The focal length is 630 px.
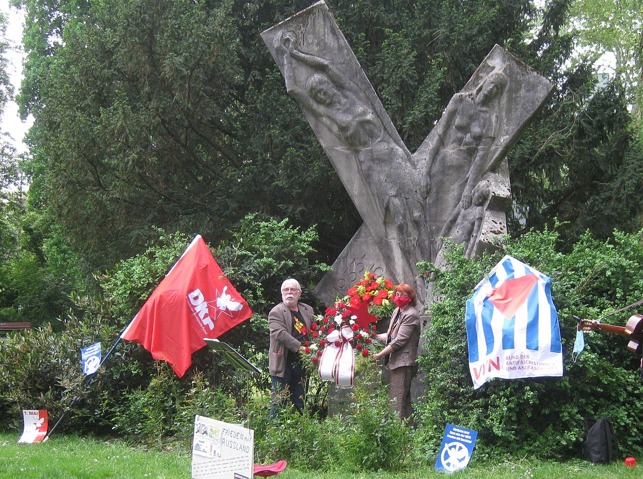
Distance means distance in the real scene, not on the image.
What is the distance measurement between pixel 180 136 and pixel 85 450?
25.0ft

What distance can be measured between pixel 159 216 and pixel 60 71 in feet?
13.6

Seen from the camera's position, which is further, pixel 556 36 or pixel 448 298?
pixel 556 36

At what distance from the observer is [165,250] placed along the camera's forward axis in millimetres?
9320

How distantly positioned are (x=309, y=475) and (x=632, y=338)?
9.62ft

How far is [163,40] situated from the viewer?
38.8ft

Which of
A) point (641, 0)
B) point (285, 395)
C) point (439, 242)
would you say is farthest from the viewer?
point (641, 0)

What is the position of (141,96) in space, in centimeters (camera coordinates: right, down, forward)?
(-357, -284, 1244)

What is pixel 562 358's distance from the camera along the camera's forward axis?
18.0ft

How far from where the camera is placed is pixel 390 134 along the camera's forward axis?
9617mm

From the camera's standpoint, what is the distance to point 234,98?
1409 centimetres

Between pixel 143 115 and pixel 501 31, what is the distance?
7782 mm

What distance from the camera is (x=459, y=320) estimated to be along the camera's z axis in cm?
664

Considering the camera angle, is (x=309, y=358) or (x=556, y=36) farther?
(x=556, y=36)

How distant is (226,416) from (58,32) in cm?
1768

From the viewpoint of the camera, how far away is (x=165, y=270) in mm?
9000

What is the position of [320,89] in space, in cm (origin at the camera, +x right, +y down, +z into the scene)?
(-2, -228, 950)

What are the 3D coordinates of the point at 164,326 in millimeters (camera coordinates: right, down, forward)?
(-1948, 1072, 7738)

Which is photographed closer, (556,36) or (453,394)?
(453,394)

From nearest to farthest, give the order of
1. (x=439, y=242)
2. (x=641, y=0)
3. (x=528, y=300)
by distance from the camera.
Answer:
(x=528, y=300), (x=439, y=242), (x=641, y=0)

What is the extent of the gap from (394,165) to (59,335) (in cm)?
576

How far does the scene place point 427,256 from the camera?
29.9 ft

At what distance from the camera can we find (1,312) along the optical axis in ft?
75.2
